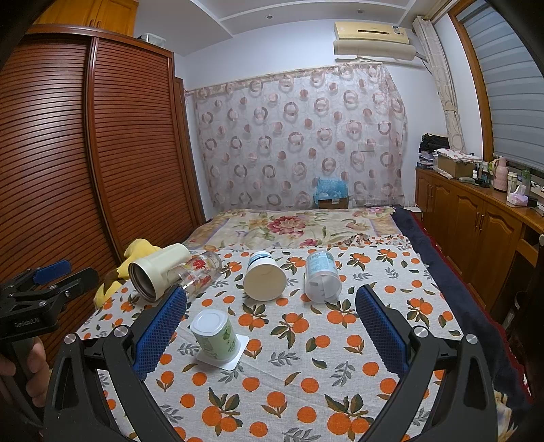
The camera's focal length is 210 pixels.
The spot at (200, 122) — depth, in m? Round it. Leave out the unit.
2.1

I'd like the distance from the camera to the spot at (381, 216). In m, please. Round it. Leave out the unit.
1.3

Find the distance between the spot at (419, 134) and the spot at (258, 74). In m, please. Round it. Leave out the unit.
1.9

